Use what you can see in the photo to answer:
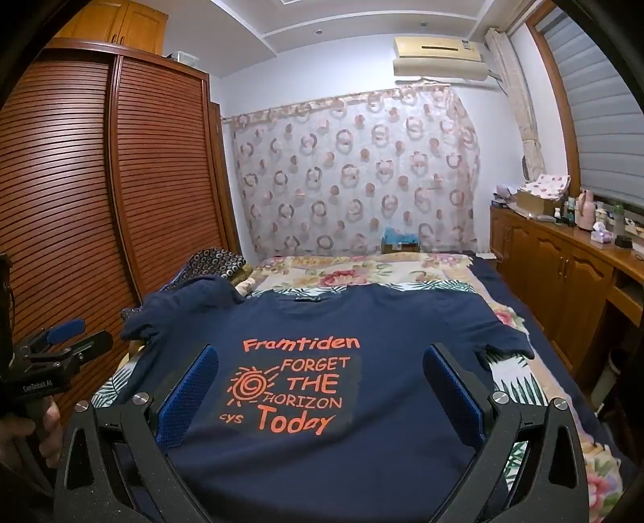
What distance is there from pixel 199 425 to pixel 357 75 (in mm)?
2389

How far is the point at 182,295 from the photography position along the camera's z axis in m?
0.450

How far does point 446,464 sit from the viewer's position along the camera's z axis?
161mm

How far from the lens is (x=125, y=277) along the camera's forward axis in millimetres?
774

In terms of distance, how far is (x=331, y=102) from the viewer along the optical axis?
70.25 inches

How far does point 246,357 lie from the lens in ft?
1.181

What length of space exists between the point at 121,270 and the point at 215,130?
105.9 centimetres

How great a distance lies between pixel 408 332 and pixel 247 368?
0.800ft

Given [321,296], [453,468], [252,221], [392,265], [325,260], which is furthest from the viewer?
[252,221]

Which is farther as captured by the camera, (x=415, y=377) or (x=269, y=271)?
(x=269, y=271)

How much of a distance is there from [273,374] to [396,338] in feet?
0.600

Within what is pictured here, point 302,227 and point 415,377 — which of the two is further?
point 302,227

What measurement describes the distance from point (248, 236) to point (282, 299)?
207.6 centimetres

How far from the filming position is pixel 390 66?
1533 mm

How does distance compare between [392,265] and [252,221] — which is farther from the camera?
[252,221]

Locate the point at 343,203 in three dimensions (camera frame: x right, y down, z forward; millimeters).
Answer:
(182, -616, 2106)

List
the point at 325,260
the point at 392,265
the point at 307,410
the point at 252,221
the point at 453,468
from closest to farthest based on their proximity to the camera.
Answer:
the point at 453,468 → the point at 307,410 → the point at 392,265 → the point at 325,260 → the point at 252,221

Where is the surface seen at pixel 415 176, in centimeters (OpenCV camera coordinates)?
(76.6, -80.9, 186.8)

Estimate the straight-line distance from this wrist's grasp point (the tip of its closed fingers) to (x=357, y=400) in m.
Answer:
0.169

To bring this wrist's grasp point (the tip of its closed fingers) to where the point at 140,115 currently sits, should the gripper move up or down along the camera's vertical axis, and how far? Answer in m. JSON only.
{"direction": "up", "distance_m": 0.738}

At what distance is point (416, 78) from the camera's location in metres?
1.520

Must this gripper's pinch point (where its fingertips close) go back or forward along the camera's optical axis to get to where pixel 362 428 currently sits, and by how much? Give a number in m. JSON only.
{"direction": "forward", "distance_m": 0.094}

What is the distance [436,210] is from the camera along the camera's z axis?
6.237 ft

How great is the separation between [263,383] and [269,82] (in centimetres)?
251.0

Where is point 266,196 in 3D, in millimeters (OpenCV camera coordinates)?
(-525, -736, 2246)

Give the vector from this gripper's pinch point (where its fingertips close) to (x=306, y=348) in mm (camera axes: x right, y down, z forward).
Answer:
(-26, 73, 239)

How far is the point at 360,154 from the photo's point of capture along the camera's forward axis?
191.9 centimetres
